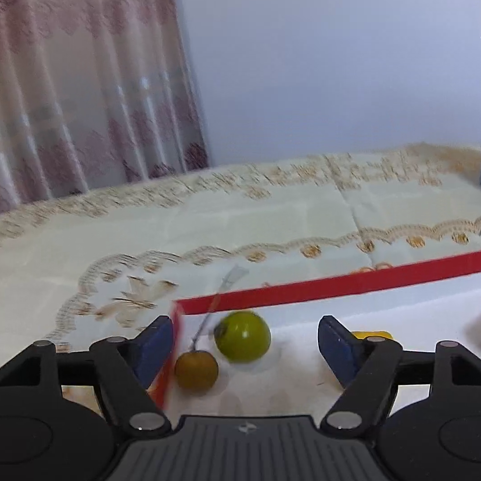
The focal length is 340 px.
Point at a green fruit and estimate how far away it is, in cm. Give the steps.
Location: (243, 337)
Opposite edges: (224, 317), (262, 356)
Size in pixels = √((262 − 224)² + (356 − 317)²) = 54 px
Actual size ≈ 3.4 cm
Distance = focal length × actual size / size in pixels = 340 × 3.4 / 54 = 21.4 cm
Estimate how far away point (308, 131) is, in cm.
109.7
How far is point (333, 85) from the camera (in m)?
0.977
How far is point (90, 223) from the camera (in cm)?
44.4
